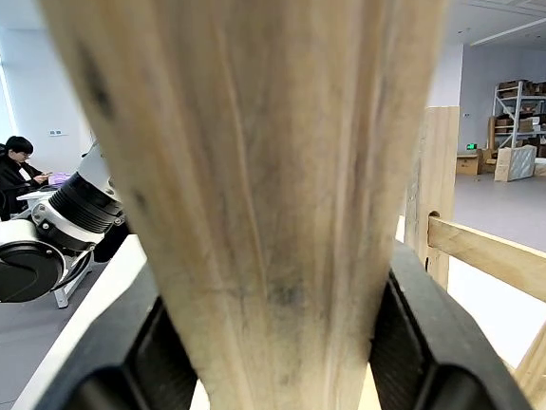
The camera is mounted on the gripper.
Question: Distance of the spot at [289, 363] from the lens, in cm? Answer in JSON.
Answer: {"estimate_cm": 6.5}

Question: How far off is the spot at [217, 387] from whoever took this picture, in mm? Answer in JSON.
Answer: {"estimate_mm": 69}

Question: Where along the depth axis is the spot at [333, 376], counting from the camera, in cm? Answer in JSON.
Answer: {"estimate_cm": 6.9}

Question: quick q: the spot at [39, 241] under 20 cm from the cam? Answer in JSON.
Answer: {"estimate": false}

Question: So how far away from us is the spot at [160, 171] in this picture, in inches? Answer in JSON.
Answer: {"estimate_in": 1.8}

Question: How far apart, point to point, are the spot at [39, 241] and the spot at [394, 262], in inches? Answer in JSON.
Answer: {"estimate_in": 14.3}

